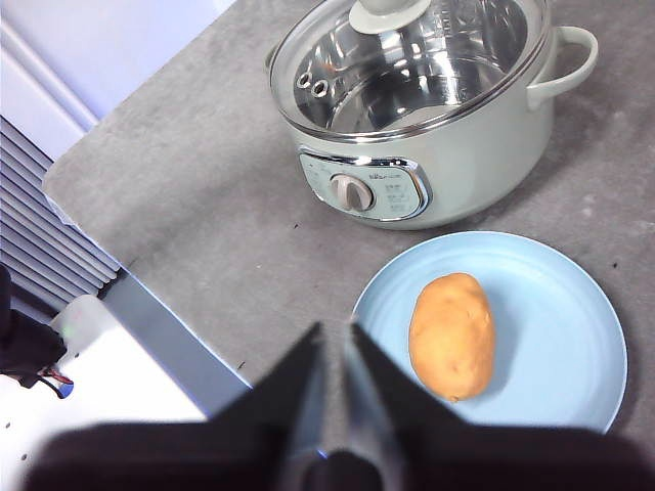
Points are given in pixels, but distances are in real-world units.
line length the spot at column 499, row 419 to the spot at column 168, row 368 - 31.9 cm.
the spot at column 460, row 336 depth - 31.7 cm.
the spot at column 577, row 392 depth from viewpoint - 32.5 cm.
distance camera to the spot at column 488, row 60 - 44.3 cm.
camera depth of the spot at column 46, row 354 - 48.4 cm.
distance from the spot at column 460, row 336 to the spot at column 46, row 354 - 42.4 cm.
the spot at column 168, row 368/the spot at column 499, row 419 closer to camera - The spot at column 499, row 419.
